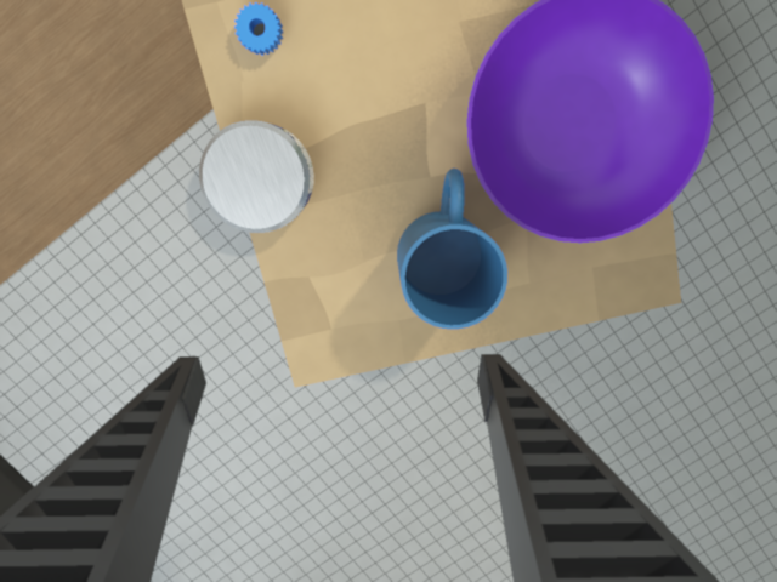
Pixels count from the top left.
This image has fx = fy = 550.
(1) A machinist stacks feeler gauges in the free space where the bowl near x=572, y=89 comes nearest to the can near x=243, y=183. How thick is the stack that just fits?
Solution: 12.2 centimetres
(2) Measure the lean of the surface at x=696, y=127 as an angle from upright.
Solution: 25°
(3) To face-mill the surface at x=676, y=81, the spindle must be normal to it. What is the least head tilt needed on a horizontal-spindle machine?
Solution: 36°
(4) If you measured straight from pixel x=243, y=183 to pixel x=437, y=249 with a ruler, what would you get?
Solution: 16.6 centimetres
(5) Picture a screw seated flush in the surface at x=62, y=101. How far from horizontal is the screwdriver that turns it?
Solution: 90°
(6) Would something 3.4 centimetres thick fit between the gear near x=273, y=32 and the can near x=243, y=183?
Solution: yes
